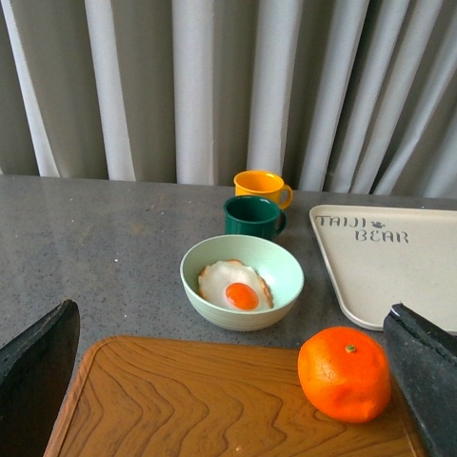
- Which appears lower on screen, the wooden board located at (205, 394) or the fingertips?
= the wooden board located at (205, 394)
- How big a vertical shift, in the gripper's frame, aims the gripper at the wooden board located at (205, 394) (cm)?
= down 21.3
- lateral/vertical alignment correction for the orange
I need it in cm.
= right 10.4, down 16.4
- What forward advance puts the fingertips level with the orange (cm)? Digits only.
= 11.5
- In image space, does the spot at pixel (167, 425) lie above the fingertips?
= no
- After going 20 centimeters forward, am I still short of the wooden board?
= no
